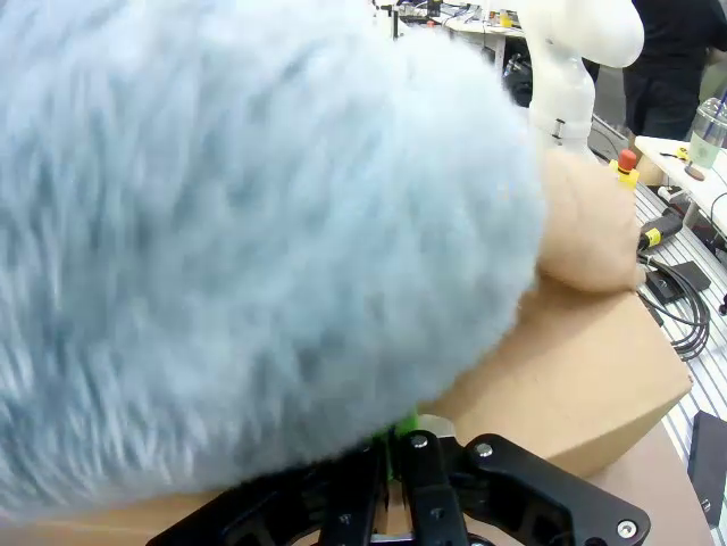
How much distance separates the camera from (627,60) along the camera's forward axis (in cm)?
44.2

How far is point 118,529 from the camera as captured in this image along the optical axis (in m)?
0.122

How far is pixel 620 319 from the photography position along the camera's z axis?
0.195m

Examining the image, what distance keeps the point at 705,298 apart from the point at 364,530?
29.23 inches

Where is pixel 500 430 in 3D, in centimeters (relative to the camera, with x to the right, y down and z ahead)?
(5.8, 6.3, 15.6)

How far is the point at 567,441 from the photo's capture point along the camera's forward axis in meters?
0.150

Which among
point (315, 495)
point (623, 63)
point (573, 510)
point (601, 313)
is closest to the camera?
point (573, 510)

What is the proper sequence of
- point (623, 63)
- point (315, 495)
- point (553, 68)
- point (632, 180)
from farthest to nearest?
point (632, 180) > point (553, 68) > point (623, 63) > point (315, 495)

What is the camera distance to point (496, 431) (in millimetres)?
156

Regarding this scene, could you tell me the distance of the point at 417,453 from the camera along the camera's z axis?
0.098m

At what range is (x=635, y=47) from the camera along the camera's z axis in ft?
1.366

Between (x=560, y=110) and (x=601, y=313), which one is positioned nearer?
(x=601, y=313)

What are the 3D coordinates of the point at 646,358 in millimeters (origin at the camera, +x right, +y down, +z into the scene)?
(149, 42, 175)

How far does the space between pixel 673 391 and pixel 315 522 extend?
181 mm

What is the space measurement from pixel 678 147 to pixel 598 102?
2.939m

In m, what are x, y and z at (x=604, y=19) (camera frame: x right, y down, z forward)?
(0.329, -0.348, 0.407)

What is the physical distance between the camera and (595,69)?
2.340 meters

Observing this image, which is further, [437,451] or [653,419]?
[653,419]

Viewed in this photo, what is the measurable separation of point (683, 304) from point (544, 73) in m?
0.436

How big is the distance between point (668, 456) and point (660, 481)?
0.023 m

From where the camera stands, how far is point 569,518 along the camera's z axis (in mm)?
68

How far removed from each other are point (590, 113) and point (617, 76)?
3161 millimetres

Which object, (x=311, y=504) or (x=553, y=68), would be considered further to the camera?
(x=553, y=68)
